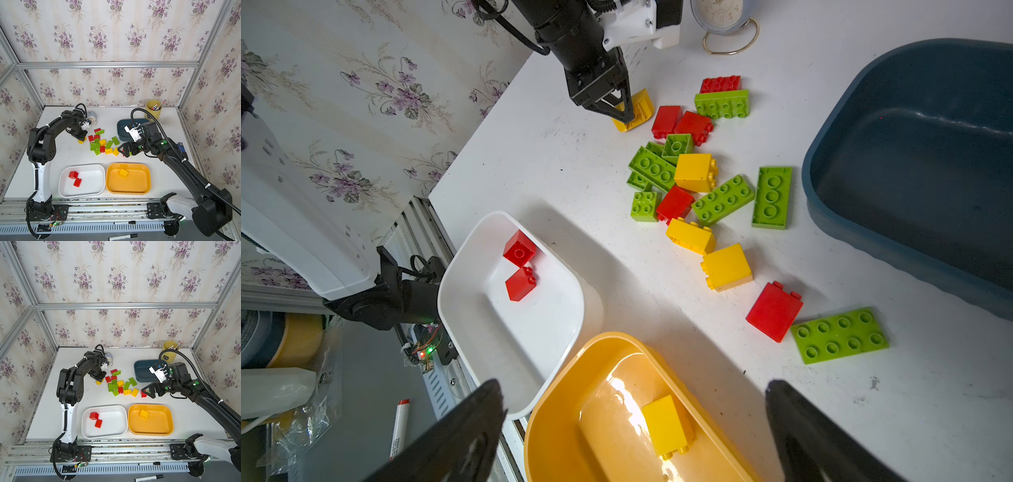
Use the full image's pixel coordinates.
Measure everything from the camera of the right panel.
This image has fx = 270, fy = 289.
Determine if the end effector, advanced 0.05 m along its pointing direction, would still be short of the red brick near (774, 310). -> Yes.
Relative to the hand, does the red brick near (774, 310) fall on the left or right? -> right
